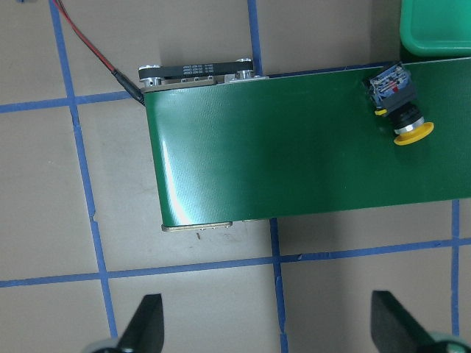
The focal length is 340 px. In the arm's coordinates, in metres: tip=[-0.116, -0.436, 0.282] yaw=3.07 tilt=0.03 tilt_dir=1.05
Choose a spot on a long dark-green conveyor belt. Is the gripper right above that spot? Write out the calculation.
Long dark-green conveyor belt: at (298, 145)
Where the gripper would land: (252, 202)
Offset right in the picture ~ 0.050 m
Offset up in the picture ~ 0.063 m
Picture right, in the arm's axes = (cos(yaw), sin(yaw)) = (cos(3.07), sin(3.07)) = (-0.997, 0.072)
Picture up, in the arm's axes = (-sin(yaw), cos(yaw)) = (-0.072, -0.997)
Move = offset right * picture right + offset up * picture up = 0.050 * (-0.997, 0.072) + 0.063 * (-0.072, -0.997) = (-0.054, -0.059) m
New position = tip + move = (-0.116, -0.436) + (-0.054, -0.059) = (-0.170, -0.495) m
Length of the move = sqrt((-0.054)**2 + (-0.059)**2) = 0.080 m
Lined up (within 0.02 m)? 0.080 >= 0.02, so no
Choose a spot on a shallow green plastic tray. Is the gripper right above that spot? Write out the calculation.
Shallow green plastic tray: at (436, 26)
Where the gripper would land: (252, 202)
Offset right in the picture ~ 0.223 m
Offset up in the picture ~ 0.198 m
Picture right, in the arm's axes = (cos(yaw), sin(yaw)) = (cos(3.07), sin(3.07)) = (-0.997, 0.072)
Picture up, in the arm's axes = (-sin(yaw), cos(yaw)) = (-0.072, -0.997)
Move = offset right * picture right + offset up * picture up = 0.223 * (-0.997, 0.072) + 0.198 * (-0.072, -0.997) = (-0.237, -0.181) m
New position = tip + move = (-0.116, -0.436) + (-0.237, -0.181) = (-0.353, -0.617) m
Length of the move = sqrt((-0.237)**2 + (-0.181)**2) = 0.298 m
Lined up (within 0.02 m)? 0.298 >= 0.02, so no
